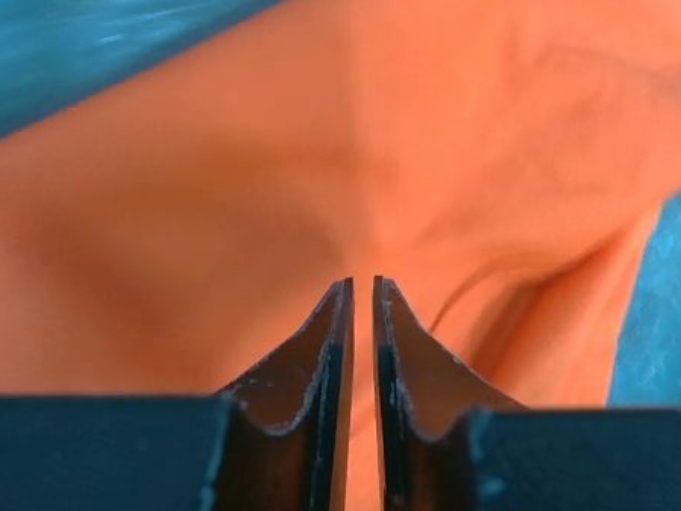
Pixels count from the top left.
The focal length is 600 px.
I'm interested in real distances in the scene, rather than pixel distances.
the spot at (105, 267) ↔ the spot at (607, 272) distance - 7 inches
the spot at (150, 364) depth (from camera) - 6 inches
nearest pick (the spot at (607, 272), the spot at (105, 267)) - the spot at (105, 267)
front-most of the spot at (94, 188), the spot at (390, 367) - the spot at (390, 367)
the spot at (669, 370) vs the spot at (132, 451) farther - the spot at (669, 370)
